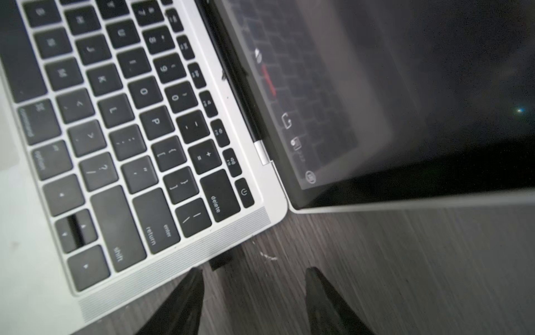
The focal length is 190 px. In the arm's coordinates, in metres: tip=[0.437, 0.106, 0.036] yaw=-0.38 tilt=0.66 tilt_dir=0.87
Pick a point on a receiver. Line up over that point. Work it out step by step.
Receiver: pixel (226, 257)
Spot straight below the gripper: (250, 262)
Gap right in the image ~ -0.014 m
Gap up in the image ~ 0.004 m
Image right, in the arm's axes = (cos(yaw), sin(yaw)) = (cos(-0.38), sin(-0.38)) = (0.929, -0.371)
Image up, in the arm's axes = (-sin(yaw), cos(yaw)) = (0.371, 0.929)
Move = gap right * image right + gap up * image up = -0.014 * (0.929, -0.371) + 0.004 * (0.371, 0.929) = (-0.012, 0.009) m
New position = tip + move = (0.437, 0.106) + (-0.012, 0.009) = (0.425, 0.115) m
Distance to move = sqrt((-0.012)**2 + 0.009**2) = 0.015 m
Lined up before moving (within 0.02 m)? 0.015 < 0.02, so yes
